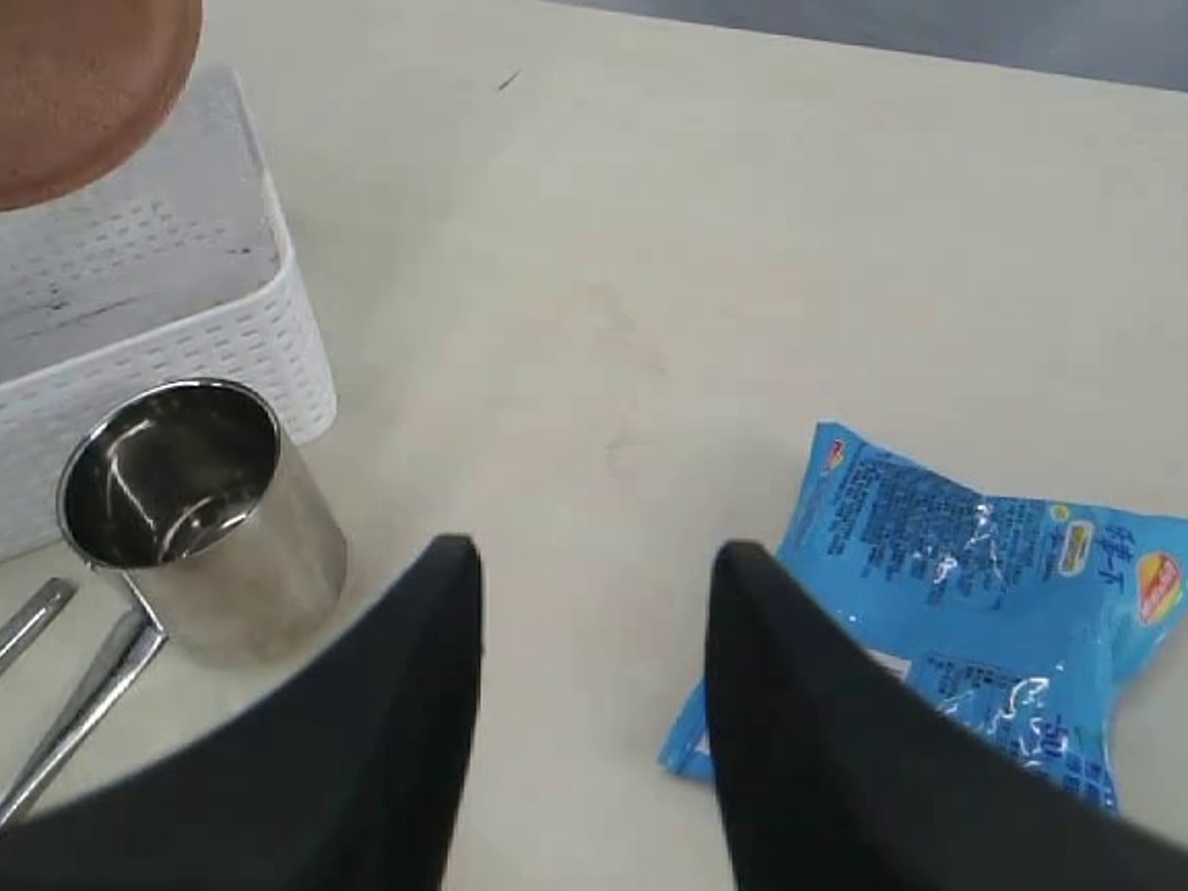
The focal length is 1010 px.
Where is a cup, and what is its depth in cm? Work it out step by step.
Location: (188, 498)
Edge pixels: (110, 416), (318, 625)
Size in the image = sqrt((318 - 110)**2 + (625 - 416)**2) = 295 px
Actual size ~ 9.7 cm
Depth = focal length * actual size / size in the image = 1010 * 9.7 / 295 = 33.2 cm
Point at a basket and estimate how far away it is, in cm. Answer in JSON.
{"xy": [151, 277], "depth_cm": 45.9}
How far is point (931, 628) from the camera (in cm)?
29.6
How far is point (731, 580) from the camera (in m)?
0.105
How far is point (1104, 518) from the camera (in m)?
0.299
